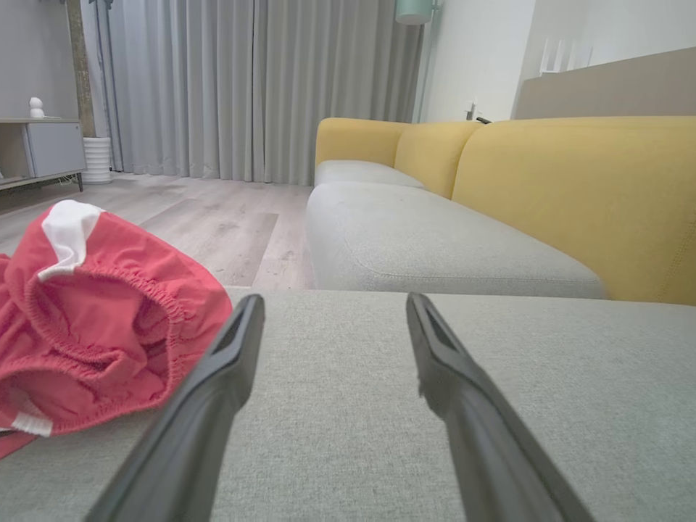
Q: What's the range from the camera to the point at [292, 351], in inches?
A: The point at [292, 351] sits about 12.2in away.
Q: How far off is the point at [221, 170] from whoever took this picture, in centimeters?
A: Approximately 359.0cm.
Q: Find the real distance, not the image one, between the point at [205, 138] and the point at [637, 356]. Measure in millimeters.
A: My estimate is 3797mm.
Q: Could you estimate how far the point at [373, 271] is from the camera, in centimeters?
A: Approximately 66.9cm.
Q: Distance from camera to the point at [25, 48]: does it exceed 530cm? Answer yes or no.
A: no
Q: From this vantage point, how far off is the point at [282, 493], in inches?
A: Maybe 7.4in.
